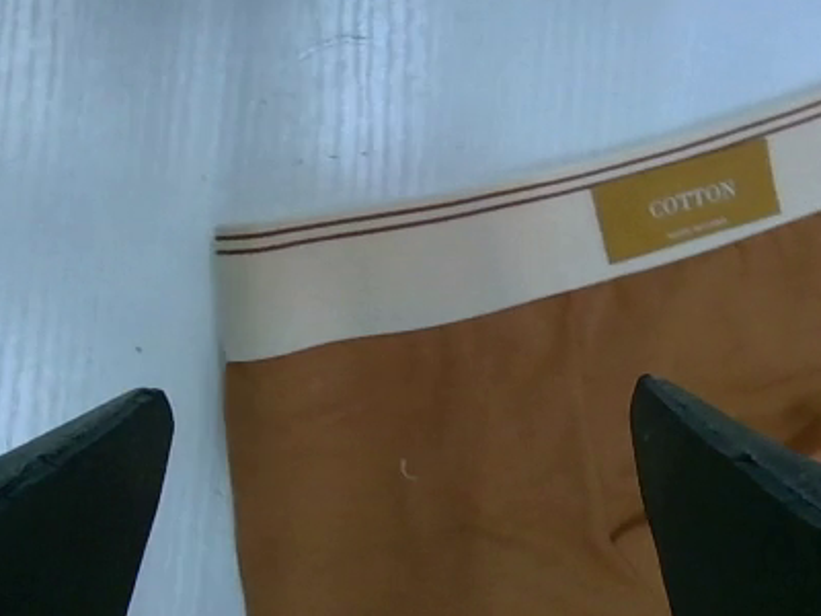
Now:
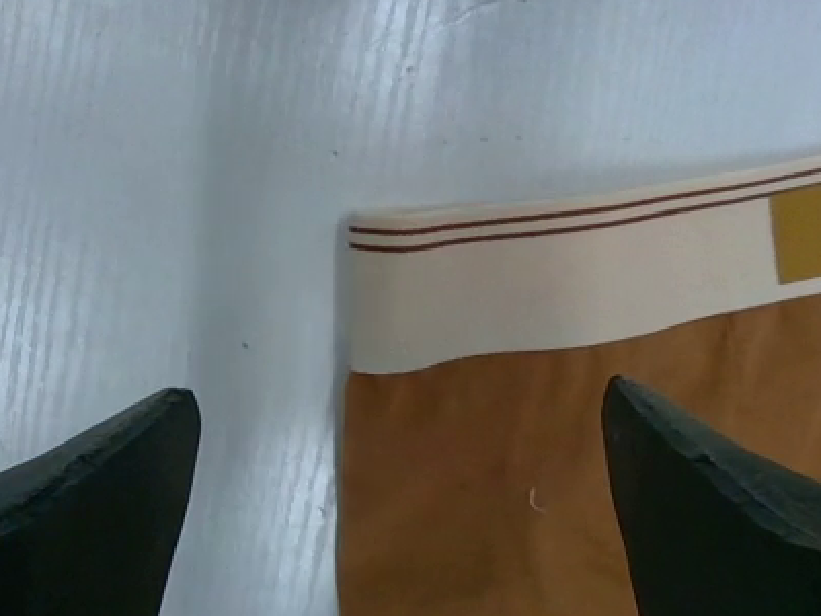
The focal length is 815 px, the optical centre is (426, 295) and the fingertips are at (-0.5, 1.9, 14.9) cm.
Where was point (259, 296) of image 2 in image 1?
[144, 303]
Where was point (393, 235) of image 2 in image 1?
[251, 238]
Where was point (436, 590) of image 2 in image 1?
[327, 559]
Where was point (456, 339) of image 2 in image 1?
[315, 327]
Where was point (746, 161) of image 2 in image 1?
[565, 158]
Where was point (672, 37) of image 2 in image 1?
[489, 58]
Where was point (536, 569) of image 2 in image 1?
[416, 534]
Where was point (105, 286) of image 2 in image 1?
[13, 306]
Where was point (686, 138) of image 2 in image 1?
[508, 142]
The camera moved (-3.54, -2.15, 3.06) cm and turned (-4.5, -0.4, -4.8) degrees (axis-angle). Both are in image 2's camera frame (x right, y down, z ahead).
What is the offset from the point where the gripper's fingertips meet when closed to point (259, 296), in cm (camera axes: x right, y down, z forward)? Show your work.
In image 1: (144, 303)
Lens distortion: small
Corrected for the turn = (144, 303) rotated by (4.5, 0.4, 4.8) degrees = (152, 216)
Parallax in x = 152 - 259 = -107 px
Pixels from centre = 152 - 426 = -274 px
Depth = (focal length * move right - pixels from centre * move ahead) / parallax = (815 * (-3.54) - (-274) * 3.06) / (-107) = (-2885.1 - (-838.44)) / (-107) = -2046.66 / (-107) = 19.1 cm
Right of the camera = (x - centre x) * depth / focal length = (259 - 426) * 19.1 / 815 = -3.9 cm
Down from the camera = (y - centre y) * depth / focal length = (296 - 295) * 19.1 / 815 = 0.0 cm
From the fingertips = (right, down, depth) - fingertips = (-3.9, 0.0, 19.1) - (-0.5, 1.9, 14.9) = (-3.4, -1.9, 4.2) cm
Would closing now pinch that exact spot? no
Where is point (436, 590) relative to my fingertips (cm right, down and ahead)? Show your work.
In image 1: (327, 559)
Lens distortion: small
Corrected for the turn = (327, 559) rotated by (4.5, 0.4, 4.8) degrees = (316, 481)
Parallax in x = 316 - 436 = -120 px
Pixels from centre = 316 - 426 = -110 px
Depth = (focal length * move right - pixels from centre * move ahead) / parallax = (815 * (-3.54) - (-110) * 3.06) / (-120) = (-2885.1 - (-336.6)) / (-120) = -2548.5 / (-120) = 21.2 cm
Right of the camera = (x - centre x) * depth / focal length = (436 - 426) * 21.2 / 815 = 0.3 cm
Down from the camera = (y - centre y) * depth / focal length = (590 - 295) * 21.2 / 815 = 7.7 cm
From the fingertips = (right, down, depth) - fingertips = (0.3, 7.7, 21.2) - (-0.5, 1.9, 14.9) = (0.8, 5.8, 6.3) cm
Would closing now pinch that exact spot? no
